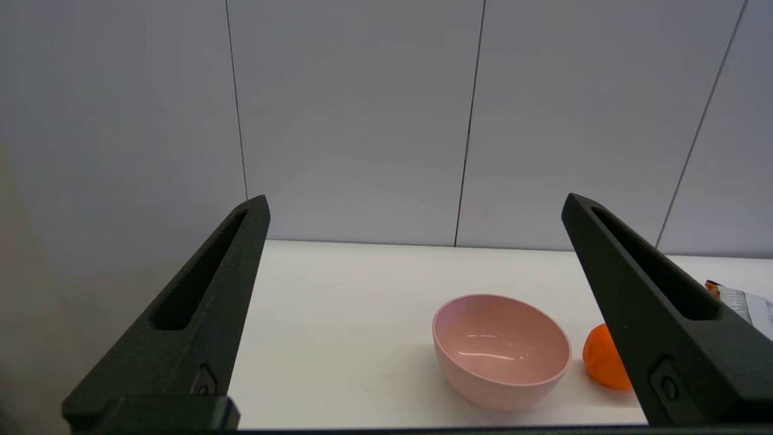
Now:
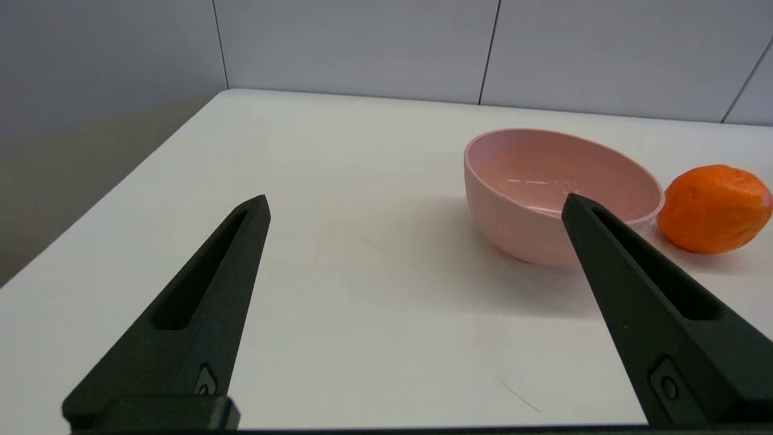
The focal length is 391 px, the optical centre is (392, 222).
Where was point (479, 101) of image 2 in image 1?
[455, 243]
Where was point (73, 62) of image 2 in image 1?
[132, 226]
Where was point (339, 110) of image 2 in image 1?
[341, 260]
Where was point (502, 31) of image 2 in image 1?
[467, 196]
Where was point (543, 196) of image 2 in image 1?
[494, 348]
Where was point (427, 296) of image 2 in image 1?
out of view
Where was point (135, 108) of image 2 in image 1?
[175, 257]
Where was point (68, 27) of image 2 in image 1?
[134, 203]
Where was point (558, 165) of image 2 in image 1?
[505, 321]
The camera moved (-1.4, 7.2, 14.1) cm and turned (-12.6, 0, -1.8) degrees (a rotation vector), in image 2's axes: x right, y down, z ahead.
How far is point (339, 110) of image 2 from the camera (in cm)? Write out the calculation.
In image 1: (341, 260)
Lens distortion: small
Without the rotation = (341, 260) rotated by (12.6, 0, 1.8) degrees = (341, 172)
Disparity in y = 172 − 110 = 62 px
Pixels from centre = 172 − 222 = -50 px
Depth = (focal length × move down − pixels from centre × move ahead) ÷ disparity = (391 × 7.2 − (-50) × 14.1) ÷ 62 = (2815.2 − (-705)) ÷ 62 = 3520.2 ÷ 62 = 56.8 cm
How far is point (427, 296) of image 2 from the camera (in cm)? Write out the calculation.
In image 1: out of view, so can't triangulate
Estimated depth ≈ 28.5 cm
